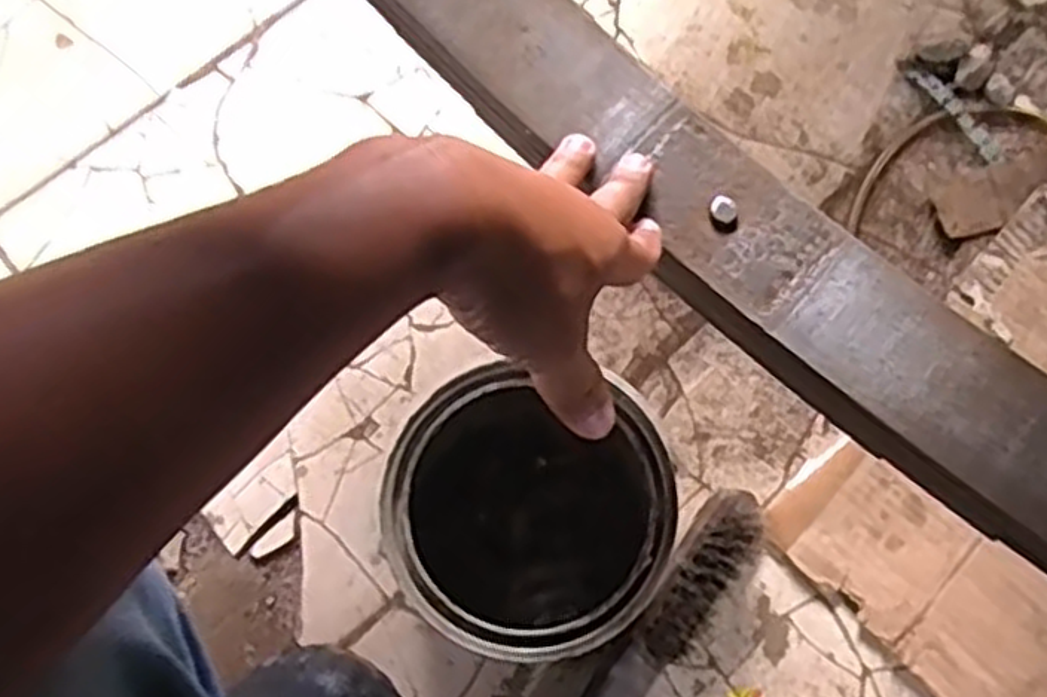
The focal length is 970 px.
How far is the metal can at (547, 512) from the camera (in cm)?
57.1
